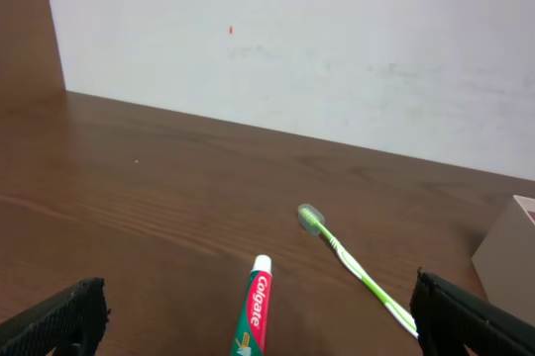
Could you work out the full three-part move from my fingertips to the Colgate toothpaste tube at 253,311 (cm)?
Right by 0cm / down by 14cm / forward by 11cm.
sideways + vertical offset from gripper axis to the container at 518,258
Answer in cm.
Right by 24cm / down by 12cm.
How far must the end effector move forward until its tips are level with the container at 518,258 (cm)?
16cm.
